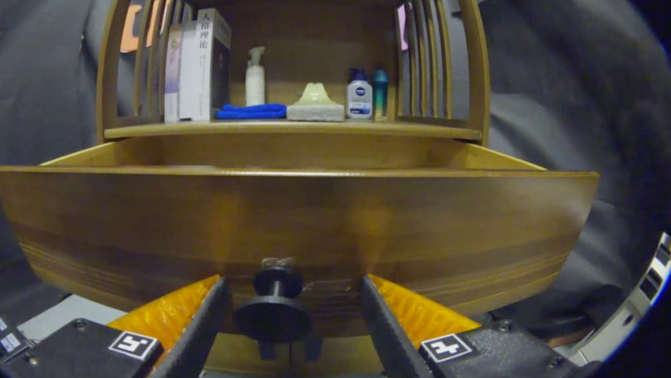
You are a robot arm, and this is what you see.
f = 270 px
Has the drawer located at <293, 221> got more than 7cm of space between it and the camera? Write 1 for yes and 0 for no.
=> 1
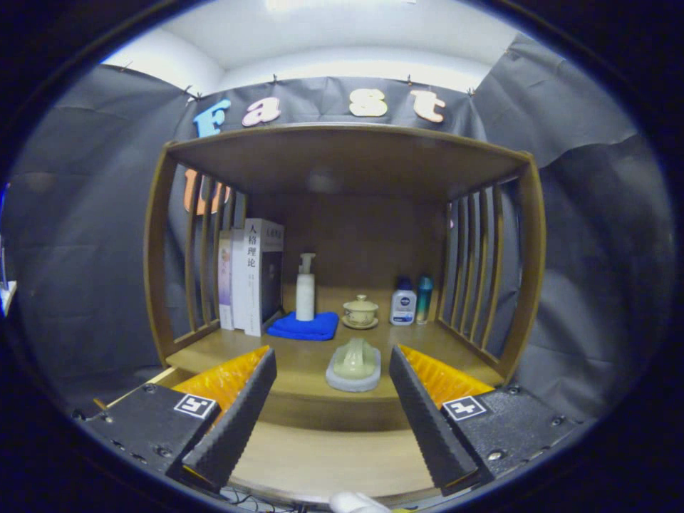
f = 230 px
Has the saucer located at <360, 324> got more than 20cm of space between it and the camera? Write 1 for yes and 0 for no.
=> 1
